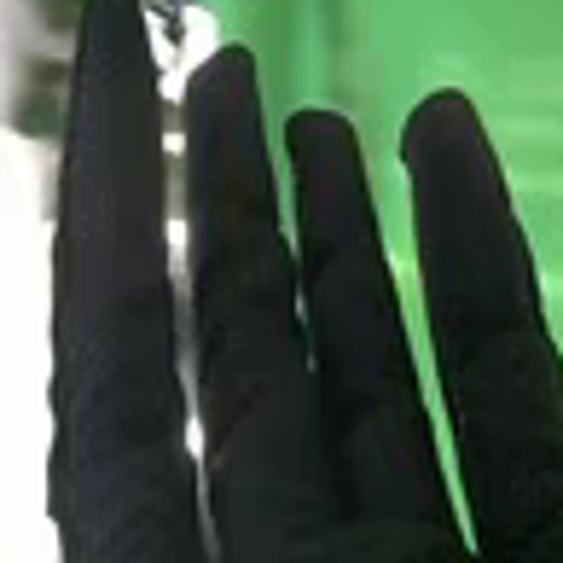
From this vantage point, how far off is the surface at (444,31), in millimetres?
1112 millimetres or so.
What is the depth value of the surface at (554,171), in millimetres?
Roughly 1067 millimetres.
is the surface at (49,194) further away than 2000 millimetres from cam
yes
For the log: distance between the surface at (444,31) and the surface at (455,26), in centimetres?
Just about 2.1 centimetres.
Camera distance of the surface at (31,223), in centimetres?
About 298.6 centimetres.
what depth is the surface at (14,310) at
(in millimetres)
3017 millimetres from the camera.
